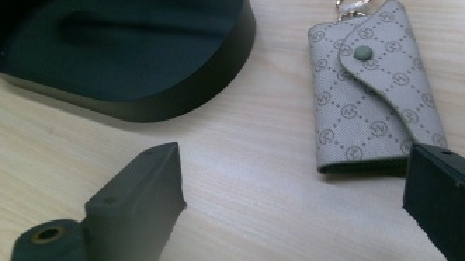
10 cm wide hole, the grey patterned key pouch pass or not
(1) Yes
(2) No
=> 1
How far does the grey patterned key pouch lie from the point of view of this shot?
(1) 5 cm
(2) 28 cm
(3) 9 cm
(4) 16 cm
=> 4
